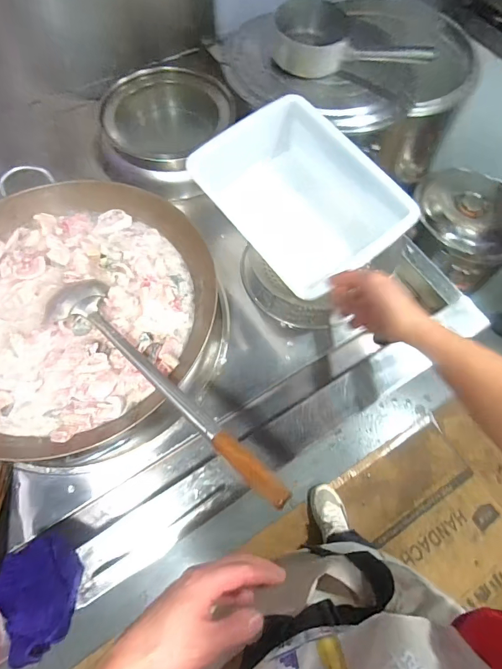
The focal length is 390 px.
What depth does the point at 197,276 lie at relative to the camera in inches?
27.03

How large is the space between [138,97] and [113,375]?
0.716 metres

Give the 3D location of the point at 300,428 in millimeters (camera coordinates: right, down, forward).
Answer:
(84, 158, 667)

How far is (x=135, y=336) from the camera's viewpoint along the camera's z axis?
25.78 inches

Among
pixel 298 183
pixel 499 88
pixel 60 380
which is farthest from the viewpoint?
pixel 499 88

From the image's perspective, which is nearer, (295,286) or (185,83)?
(295,286)

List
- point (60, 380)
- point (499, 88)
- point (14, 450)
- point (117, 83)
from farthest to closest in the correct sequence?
point (499, 88)
point (117, 83)
point (60, 380)
point (14, 450)

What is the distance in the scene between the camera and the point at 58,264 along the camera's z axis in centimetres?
70.1

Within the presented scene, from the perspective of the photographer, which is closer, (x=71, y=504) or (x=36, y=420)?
(x=36, y=420)

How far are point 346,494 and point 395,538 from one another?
0.687 feet

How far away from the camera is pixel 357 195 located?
76.7cm

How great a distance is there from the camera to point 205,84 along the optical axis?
37.42 inches

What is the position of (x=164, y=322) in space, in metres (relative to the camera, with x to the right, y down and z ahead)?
(-0.147, -0.020, 0.667)

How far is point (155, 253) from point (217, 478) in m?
0.415

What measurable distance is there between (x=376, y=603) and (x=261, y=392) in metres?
0.398

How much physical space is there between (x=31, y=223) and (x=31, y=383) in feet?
1.033

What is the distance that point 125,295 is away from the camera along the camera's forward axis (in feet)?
2.217

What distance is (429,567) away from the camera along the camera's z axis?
133.6cm

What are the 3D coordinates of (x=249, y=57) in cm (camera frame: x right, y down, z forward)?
(-0.4, -73.3, 101.6)

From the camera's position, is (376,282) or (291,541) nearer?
(376,282)

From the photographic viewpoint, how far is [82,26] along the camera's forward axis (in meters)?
1.994

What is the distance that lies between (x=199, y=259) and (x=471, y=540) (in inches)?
55.25

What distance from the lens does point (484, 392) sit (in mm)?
392
